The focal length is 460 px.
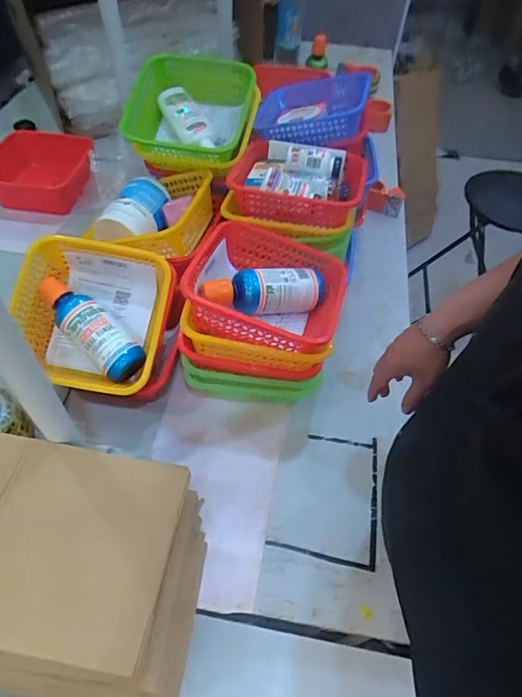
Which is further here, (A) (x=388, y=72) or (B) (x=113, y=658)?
(A) (x=388, y=72)

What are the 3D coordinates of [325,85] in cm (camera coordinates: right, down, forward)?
(14.5, -58.7, 102.2)

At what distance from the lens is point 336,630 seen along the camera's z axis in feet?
1.98

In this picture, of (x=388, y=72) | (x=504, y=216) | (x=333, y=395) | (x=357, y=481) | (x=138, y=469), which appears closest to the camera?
(x=138, y=469)

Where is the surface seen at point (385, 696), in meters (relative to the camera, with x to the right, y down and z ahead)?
(0.152, 0.423, 0.558)

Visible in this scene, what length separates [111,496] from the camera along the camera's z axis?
1.678 feet

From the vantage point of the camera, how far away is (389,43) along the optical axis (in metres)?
2.20

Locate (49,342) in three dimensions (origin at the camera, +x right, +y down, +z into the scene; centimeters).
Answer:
(-34.3, -1.0, 74.3)

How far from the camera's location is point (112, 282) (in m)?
0.76

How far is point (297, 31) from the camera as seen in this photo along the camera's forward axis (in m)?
1.77

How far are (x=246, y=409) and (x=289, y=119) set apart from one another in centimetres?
59.8

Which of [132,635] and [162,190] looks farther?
[162,190]

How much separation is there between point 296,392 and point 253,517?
19.9cm

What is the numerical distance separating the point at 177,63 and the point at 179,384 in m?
0.66

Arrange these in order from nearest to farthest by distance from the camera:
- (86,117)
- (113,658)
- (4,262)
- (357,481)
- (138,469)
(113,658) → (138,469) → (357,481) → (4,262) → (86,117)

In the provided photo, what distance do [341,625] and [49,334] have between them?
0.61m

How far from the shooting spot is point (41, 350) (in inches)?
29.12

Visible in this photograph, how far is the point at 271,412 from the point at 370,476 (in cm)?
19.4

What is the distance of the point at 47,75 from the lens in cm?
138.8

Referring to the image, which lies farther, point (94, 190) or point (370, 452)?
point (94, 190)

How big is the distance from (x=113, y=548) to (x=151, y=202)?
61.8cm

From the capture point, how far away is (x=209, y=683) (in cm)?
56.4

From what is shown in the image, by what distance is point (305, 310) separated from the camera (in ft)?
2.46
